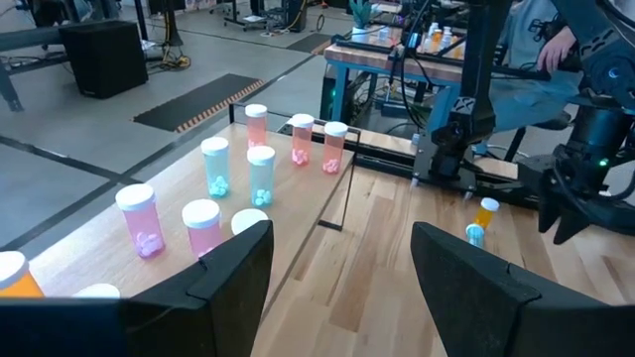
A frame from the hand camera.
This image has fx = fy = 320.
* **farther from camera (the surface at 457,197 vs the orange bottle located at 485,215):** The surface at 457,197.
* **farther from camera (the surface at 41,34 vs the surface at 369,241):** The surface at 41,34.
* **farther from camera (the surface at 75,125 vs the surface at 280,92):** The surface at 280,92.
* **farther from camera (the surface at 285,269 vs the surface at 321,263):** The surface at 321,263.
* **range the surface at 369,241 to the orange bottle located at 485,215:** 201 mm.
* **3D distance between the surface at 75,125 and the surface at 285,269:** 2943 mm.
